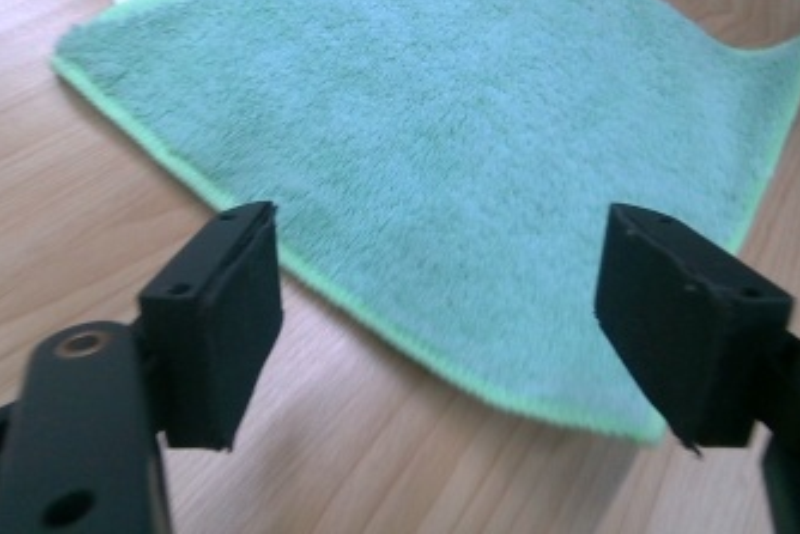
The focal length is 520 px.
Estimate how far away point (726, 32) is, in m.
0.286
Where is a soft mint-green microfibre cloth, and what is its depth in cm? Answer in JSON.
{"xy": [444, 101], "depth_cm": 22.0}
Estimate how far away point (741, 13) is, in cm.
30.0
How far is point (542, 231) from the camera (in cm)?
19.4
